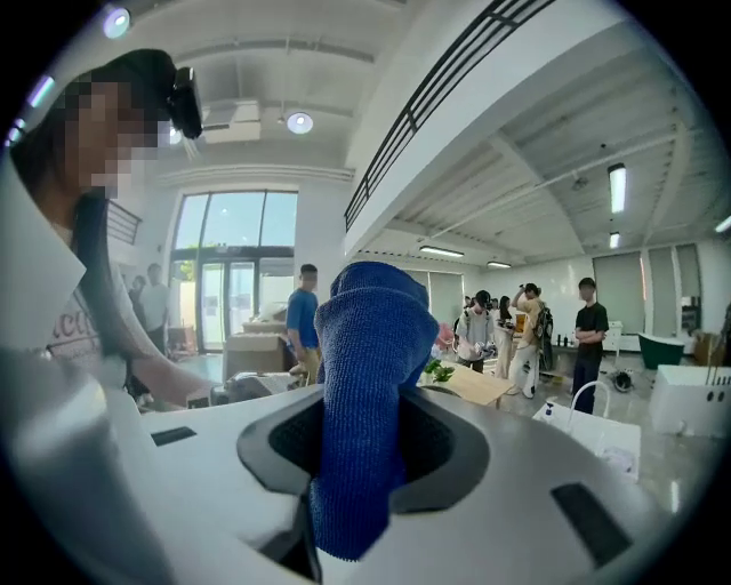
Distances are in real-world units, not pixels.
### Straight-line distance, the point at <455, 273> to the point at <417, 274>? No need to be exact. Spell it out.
one hundred sixty-three centimetres

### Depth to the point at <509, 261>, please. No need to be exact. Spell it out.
four hundred twenty-four centimetres

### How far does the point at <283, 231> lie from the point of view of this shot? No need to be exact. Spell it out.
four hundred six centimetres

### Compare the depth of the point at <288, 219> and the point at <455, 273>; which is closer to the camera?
the point at <288, 219>

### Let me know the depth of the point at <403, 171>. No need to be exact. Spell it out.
one hundred fifty centimetres

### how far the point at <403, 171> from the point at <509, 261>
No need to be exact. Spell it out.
four hundred eighty centimetres

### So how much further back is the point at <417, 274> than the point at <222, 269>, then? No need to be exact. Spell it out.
one hundred fifty-five centimetres

